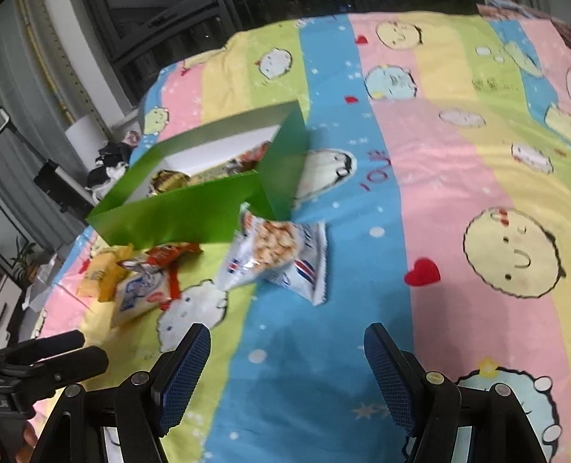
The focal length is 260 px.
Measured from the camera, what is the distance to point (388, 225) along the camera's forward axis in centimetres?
20.9

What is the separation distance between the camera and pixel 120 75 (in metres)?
0.983

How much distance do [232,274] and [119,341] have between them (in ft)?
0.521

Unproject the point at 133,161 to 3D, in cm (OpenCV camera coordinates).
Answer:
(-36.1, -17.6, 52.3)

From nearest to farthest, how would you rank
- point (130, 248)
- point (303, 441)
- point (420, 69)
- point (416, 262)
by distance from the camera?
point (303, 441), point (416, 262), point (130, 248), point (420, 69)

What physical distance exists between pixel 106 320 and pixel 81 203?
4.103 feet

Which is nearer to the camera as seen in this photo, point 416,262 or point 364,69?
point 416,262

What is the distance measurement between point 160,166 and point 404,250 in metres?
0.420

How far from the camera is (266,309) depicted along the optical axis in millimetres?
185

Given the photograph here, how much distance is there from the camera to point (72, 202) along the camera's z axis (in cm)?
101.1

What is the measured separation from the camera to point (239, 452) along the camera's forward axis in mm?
108

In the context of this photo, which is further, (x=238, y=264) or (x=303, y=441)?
(x=238, y=264)

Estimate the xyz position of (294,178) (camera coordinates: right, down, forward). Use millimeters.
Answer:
(9, -58, 275)

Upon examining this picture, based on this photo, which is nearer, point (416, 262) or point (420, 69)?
point (416, 262)

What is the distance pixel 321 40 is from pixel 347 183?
41.3 cm

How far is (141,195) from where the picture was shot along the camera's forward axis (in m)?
0.378

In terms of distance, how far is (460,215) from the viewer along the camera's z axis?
0.190 metres

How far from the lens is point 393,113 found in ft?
1.234

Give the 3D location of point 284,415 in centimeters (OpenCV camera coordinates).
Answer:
(-0.1, 10.7, 12.2)

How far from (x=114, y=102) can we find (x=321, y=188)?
1.347 m

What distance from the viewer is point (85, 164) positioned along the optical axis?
0.908 meters

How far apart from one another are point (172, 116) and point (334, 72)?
1.297ft

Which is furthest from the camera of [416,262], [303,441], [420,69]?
[420,69]
